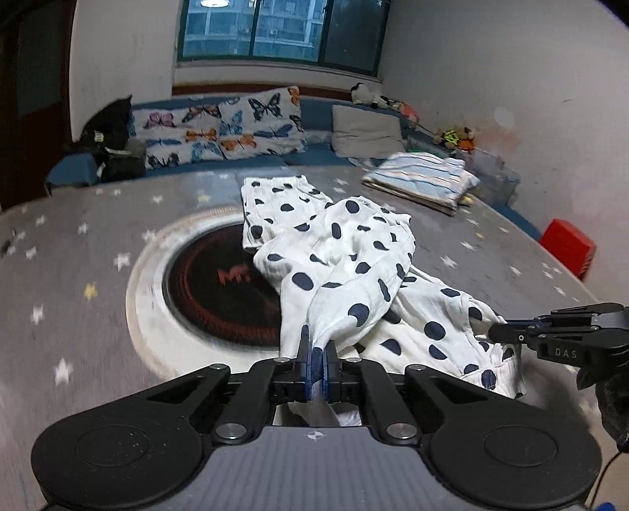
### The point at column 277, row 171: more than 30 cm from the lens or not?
Yes

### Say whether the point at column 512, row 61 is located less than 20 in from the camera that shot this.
No

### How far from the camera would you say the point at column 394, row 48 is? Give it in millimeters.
About 2227 mm

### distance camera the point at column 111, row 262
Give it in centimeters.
About 29.1 cm

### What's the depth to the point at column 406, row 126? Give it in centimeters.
About 214.0 cm

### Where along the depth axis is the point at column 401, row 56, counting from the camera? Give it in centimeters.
About 217.7 cm

